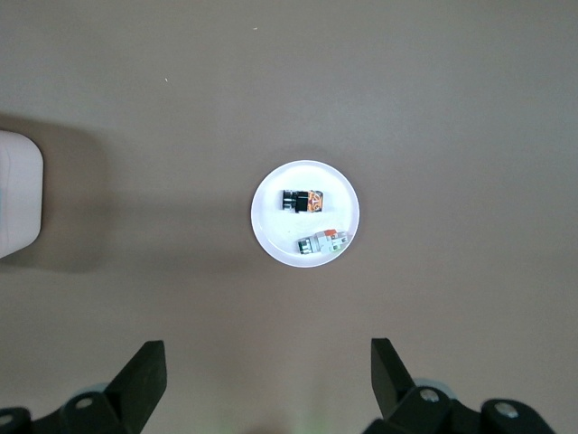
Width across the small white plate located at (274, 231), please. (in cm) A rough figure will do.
19

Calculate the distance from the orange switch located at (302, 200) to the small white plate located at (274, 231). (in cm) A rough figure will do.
8

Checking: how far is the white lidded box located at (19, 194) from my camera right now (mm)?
525

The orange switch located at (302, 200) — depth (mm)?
592

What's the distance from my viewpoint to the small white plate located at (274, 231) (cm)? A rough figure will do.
62

